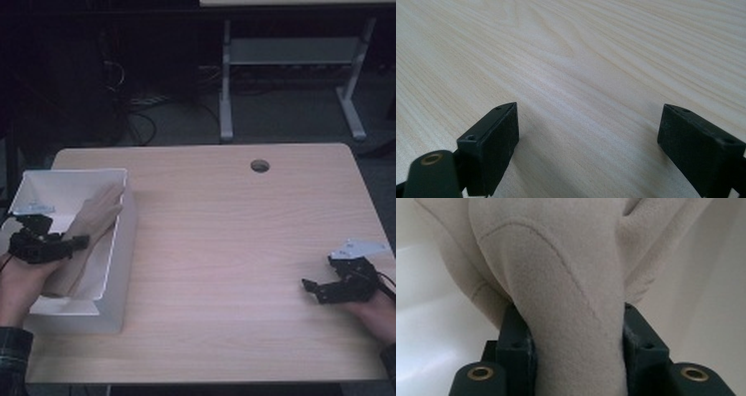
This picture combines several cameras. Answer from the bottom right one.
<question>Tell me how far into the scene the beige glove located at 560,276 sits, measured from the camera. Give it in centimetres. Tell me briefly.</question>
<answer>The z-distance from the camera to the beige glove located at 560,276 is 8.4 centimetres.</answer>
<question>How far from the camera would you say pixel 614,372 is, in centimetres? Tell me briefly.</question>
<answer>From the lens, pixel 614,372 is about 8.1 centimetres away.</answer>
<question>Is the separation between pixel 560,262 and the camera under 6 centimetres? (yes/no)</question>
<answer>no</answer>
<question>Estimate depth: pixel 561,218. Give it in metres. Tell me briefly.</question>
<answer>In this image, the depth of pixel 561,218 is roughly 0.086 metres.</answer>
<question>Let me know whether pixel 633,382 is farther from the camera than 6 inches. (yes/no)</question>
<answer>no</answer>
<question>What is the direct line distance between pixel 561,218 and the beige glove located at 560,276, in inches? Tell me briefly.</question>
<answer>distance from pixel 561,218 to the beige glove located at 560,276 is roughly 0.6 inches</answer>
